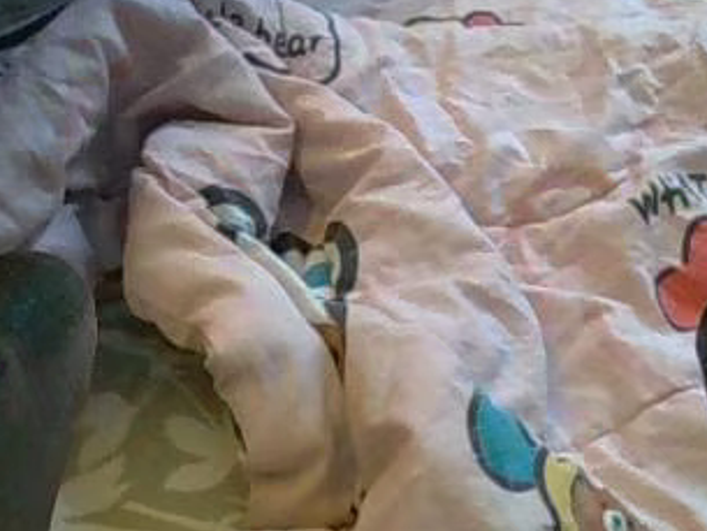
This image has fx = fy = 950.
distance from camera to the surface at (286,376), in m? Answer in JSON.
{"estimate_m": 0.371}

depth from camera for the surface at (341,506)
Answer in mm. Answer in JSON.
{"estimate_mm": 370}

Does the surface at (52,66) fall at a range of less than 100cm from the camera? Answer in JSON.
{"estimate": true}

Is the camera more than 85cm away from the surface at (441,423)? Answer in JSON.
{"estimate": false}

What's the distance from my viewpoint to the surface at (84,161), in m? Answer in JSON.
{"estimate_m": 0.447}

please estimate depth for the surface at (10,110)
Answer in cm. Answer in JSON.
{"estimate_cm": 42.6}

